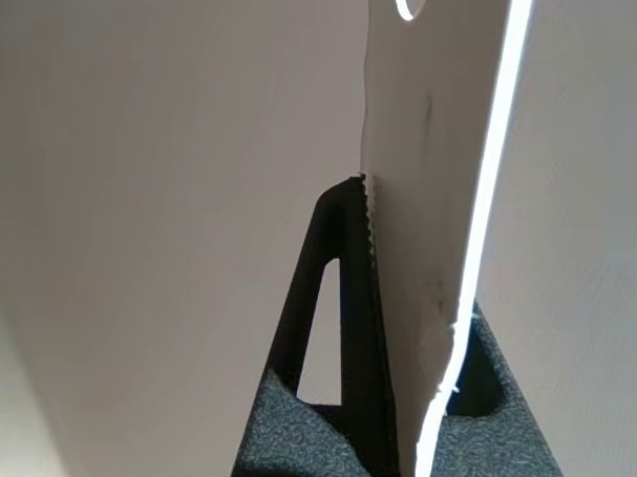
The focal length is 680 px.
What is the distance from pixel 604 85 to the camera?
0.525ft

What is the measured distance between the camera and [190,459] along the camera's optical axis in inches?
18.62

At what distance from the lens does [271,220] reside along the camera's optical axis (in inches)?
11.87

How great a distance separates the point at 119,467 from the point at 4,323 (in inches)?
19.12

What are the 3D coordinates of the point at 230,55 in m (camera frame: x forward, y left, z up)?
(0.298, 0.039, 0.081)

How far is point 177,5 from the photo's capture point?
0.331 meters

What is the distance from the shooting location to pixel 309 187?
0.890 ft

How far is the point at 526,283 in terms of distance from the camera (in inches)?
7.57

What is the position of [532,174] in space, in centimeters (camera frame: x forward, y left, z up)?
(18.3, -5.7, 1.7)

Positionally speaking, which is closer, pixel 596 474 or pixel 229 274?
pixel 596 474

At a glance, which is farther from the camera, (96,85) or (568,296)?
(96,85)

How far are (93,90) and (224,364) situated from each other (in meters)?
0.215

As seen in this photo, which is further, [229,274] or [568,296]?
[229,274]

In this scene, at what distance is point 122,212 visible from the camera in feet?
1.532

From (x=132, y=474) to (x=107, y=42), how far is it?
1.281 ft

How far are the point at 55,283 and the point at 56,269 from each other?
2.8cm

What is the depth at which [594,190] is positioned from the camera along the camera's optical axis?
16.8cm
